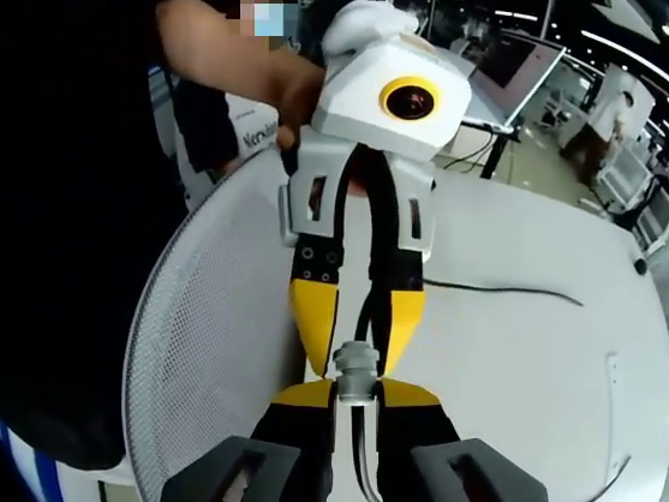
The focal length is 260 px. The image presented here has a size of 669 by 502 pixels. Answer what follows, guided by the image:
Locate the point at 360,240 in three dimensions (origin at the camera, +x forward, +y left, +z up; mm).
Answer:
(394, -41, 16)

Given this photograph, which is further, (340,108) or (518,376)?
(518,376)

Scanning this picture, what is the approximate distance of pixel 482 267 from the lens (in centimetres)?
36.7

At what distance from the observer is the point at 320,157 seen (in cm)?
13.3

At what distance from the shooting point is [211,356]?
217mm

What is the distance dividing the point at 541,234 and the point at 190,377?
2.110ft

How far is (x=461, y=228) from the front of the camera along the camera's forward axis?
0.42 meters

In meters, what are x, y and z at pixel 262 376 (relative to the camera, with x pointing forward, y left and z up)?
(0.266, 0.087, -0.147)

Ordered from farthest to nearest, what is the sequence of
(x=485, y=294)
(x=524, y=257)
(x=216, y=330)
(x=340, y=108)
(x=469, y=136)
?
1. (x=469, y=136)
2. (x=524, y=257)
3. (x=485, y=294)
4. (x=216, y=330)
5. (x=340, y=108)

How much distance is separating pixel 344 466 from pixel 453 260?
335 millimetres

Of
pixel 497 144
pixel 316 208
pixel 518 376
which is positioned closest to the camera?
pixel 316 208

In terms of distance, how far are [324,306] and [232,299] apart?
17.4 cm

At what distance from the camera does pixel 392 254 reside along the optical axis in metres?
0.13

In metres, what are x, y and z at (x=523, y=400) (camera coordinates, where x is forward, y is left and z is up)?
(0.235, -0.261, -0.208)

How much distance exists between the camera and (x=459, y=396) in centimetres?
25.2

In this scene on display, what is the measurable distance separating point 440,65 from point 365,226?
33.1cm

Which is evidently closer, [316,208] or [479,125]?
[316,208]

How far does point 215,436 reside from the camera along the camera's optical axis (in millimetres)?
175

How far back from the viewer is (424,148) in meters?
0.13

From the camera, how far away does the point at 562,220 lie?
453 mm

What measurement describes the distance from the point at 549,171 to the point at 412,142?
118.93 inches

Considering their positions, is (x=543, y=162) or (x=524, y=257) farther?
(x=543, y=162)

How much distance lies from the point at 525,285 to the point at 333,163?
405mm
